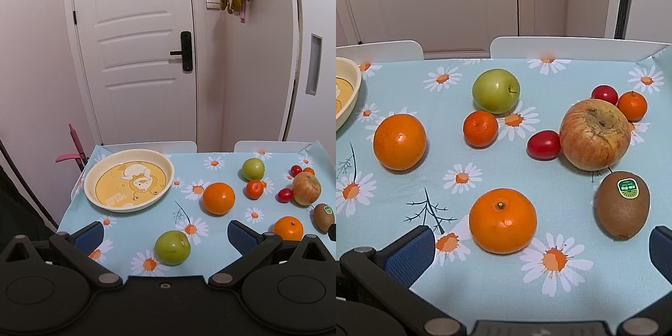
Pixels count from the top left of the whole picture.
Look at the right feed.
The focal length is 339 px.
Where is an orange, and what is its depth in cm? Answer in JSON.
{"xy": [502, 220], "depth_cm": 26.7}
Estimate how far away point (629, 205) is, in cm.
28.5
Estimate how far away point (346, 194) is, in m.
0.324
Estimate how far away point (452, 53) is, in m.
1.472
